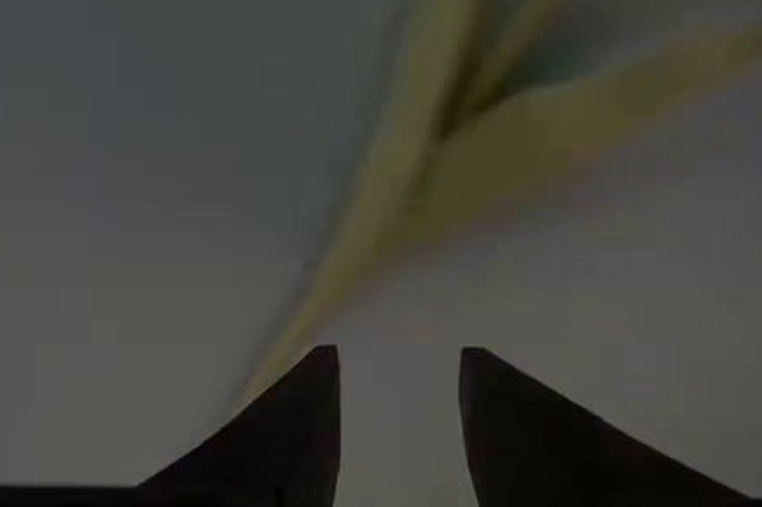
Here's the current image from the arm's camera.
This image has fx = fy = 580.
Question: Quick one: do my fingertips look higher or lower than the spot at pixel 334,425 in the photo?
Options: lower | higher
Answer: higher

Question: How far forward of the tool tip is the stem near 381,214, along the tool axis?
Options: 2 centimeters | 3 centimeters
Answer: 3 centimeters

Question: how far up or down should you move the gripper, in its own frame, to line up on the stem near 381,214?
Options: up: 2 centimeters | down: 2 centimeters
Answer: up: 2 centimeters

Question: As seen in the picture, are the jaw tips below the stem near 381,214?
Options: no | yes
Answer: yes

